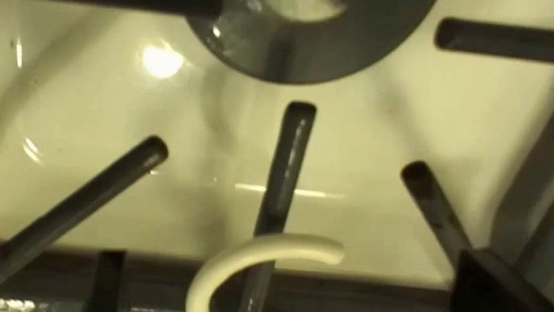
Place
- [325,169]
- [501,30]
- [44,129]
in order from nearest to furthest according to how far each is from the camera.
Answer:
[501,30] → [44,129] → [325,169]

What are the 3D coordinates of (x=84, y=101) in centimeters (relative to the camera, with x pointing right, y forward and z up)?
(-6.2, 20.6, 1.8)

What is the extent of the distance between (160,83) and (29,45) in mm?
42

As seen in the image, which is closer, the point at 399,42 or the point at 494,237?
the point at 399,42

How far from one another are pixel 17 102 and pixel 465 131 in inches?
5.72

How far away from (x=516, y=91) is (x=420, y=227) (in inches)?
2.27

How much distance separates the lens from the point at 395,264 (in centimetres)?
25.7

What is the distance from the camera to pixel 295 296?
0.24m

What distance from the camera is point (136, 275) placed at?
0.23 m

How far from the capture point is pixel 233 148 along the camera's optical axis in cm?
22.3

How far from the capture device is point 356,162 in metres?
0.23

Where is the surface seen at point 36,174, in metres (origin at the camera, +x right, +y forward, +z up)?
(-0.083, 0.217, -0.006)

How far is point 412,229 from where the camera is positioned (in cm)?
24.8

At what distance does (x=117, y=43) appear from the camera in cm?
19.8

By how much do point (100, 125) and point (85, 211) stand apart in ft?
0.16

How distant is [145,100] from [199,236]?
60mm

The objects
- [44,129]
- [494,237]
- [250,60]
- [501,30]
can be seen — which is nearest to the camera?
[501,30]

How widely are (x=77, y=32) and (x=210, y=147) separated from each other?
0.06 metres

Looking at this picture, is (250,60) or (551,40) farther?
(250,60)

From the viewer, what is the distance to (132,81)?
0.20 m

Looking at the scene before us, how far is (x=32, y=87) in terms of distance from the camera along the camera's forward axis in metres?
0.20

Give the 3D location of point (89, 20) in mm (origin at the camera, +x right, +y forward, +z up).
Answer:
(-56, 192, 40)

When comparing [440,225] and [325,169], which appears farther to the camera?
[325,169]
